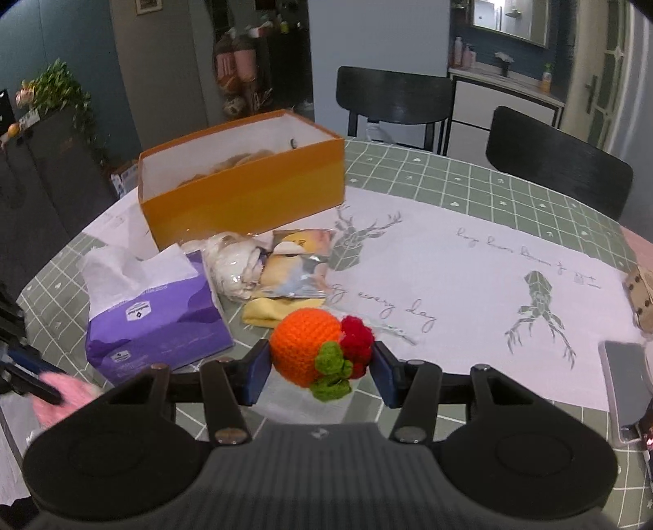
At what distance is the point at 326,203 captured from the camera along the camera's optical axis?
1.580 feet

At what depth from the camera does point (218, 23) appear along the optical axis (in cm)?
207.1

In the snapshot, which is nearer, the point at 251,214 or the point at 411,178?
the point at 251,214

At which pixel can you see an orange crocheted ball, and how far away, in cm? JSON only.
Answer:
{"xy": [304, 345], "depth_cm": 13.3}

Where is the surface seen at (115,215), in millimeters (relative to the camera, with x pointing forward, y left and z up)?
(529, 436, 127)

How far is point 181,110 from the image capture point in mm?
2210

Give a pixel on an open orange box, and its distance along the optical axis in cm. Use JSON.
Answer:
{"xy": [245, 192], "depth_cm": 39.3}

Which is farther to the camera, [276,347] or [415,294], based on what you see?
[415,294]

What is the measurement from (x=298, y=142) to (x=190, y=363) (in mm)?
447

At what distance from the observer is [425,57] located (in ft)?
4.73

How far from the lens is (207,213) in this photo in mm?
381

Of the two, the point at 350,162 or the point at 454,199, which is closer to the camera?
the point at 454,199

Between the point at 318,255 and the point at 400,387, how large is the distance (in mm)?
276

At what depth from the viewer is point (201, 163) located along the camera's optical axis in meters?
0.53

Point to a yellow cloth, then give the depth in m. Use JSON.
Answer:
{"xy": [261, 314], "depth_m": 0.315}

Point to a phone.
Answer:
(625, 375)

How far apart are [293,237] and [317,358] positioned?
0.28 m

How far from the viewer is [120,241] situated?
1.526ft

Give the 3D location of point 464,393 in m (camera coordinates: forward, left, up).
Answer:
(0.081, -0.043, -0.036)

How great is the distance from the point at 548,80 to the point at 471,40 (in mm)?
636

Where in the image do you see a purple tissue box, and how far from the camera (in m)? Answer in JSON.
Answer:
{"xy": [163, 322], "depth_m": 0.251}

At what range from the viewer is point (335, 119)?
2.06 metres
